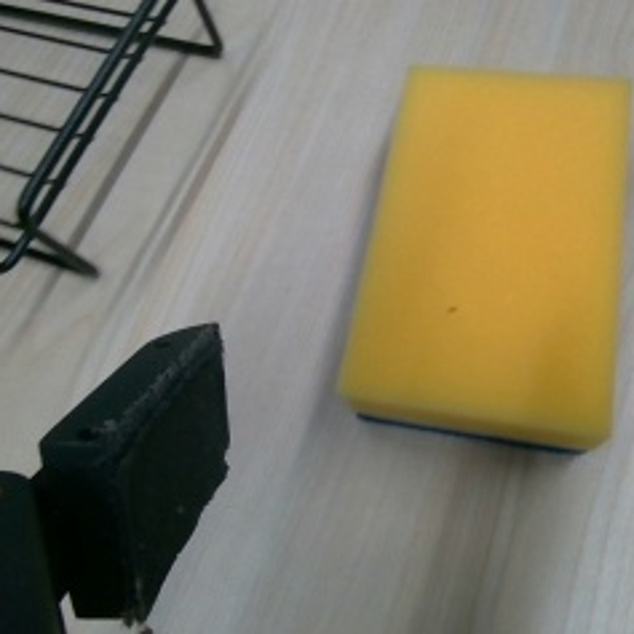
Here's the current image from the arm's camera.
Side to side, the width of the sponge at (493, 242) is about 6.8cm.
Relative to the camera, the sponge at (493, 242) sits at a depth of 15.9cm.
